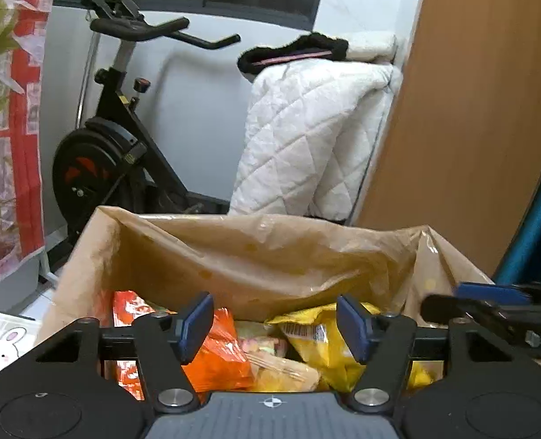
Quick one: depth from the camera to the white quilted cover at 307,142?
Estimated at 0.675 meters.
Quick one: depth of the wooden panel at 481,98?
Estimated at 0.451 meters.
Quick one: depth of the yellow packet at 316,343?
Estimated at 0.267 meters.
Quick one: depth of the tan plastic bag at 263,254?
Estimated at 0.276 meters.
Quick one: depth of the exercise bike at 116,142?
Estimated at 0.990 meters.
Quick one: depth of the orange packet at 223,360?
Estimated at 0.210 meters.
